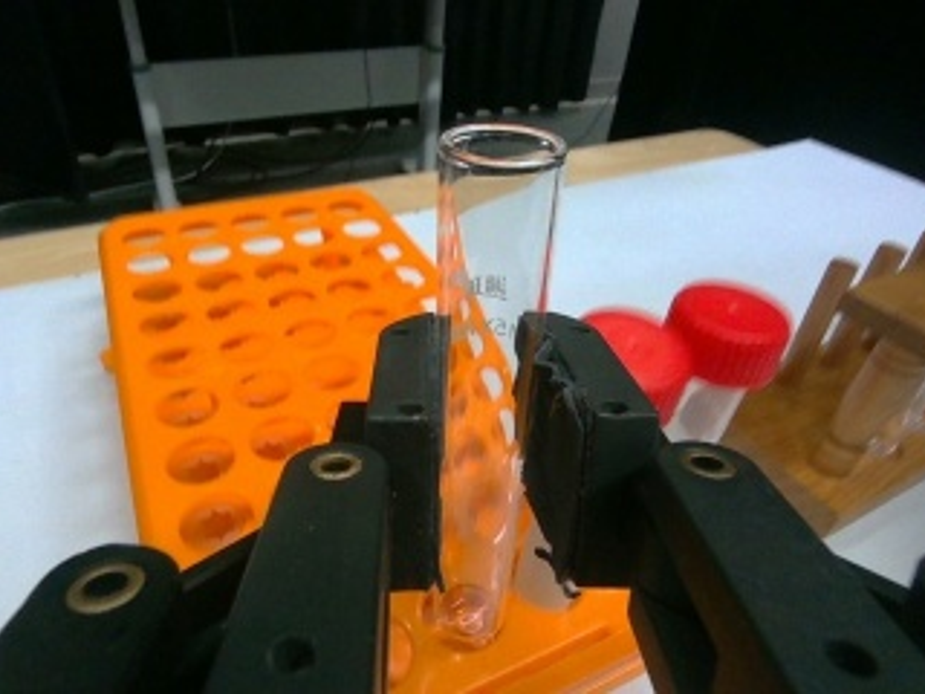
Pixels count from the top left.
(1) Let me check the distance from the orange plastic rack at [261, 284] to the red screw cap at [732, 325]. Roughly is fine.
Solution: 7 inches.
(2) At what distance from the camera does the orange plastic rack at [261, 284] appear? Roughly is fine.
Solution: 10 inches.
